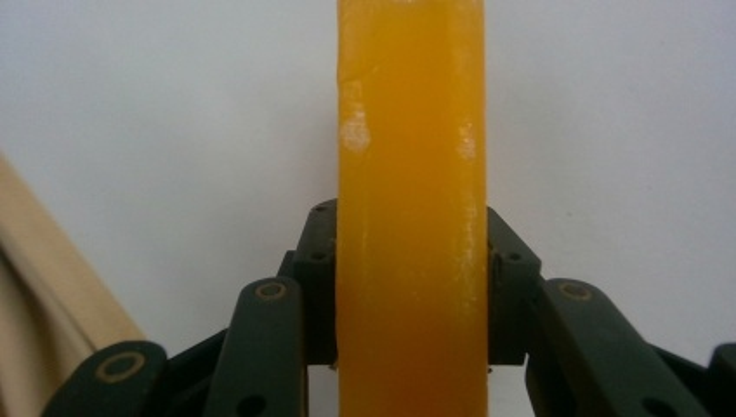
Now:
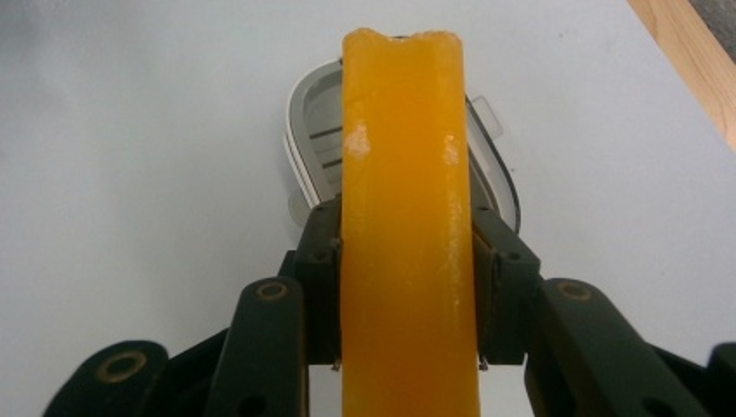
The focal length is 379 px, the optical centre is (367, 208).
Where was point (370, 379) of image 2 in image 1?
moved
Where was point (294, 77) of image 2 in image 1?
out of view
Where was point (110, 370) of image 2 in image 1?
on the gripper
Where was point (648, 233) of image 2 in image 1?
out of view
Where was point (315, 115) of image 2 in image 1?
out of view
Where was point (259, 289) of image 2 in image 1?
on the gripper
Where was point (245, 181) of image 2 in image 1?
out of view
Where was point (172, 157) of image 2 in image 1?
out of view
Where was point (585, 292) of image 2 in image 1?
on the gripper
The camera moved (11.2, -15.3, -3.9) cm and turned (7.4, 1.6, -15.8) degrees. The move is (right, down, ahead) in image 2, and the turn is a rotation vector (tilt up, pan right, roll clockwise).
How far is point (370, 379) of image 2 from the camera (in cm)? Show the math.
Match in image 1: it moved, so can't triangulate
Depth by eye ≈ 7.9 cm
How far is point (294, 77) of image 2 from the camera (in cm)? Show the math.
Match in image 1: out of view, so can't triangulate
Depth by eye ≈ 23.8 cm
